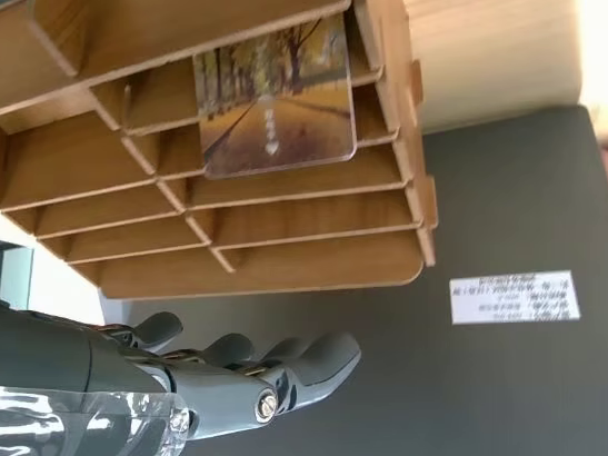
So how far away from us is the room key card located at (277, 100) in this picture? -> I'd say 178 millimetres.
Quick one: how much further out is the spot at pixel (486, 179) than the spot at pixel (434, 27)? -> My estimate is 66 millimetres.
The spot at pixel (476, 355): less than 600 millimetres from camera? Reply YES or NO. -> YES
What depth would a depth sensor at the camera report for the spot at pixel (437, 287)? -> The camera is 334 millimetres from the spot at pixel (437, 287).
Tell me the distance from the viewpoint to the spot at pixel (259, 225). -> The spot at pixel (259, 225) sits about 242 millimetres away.
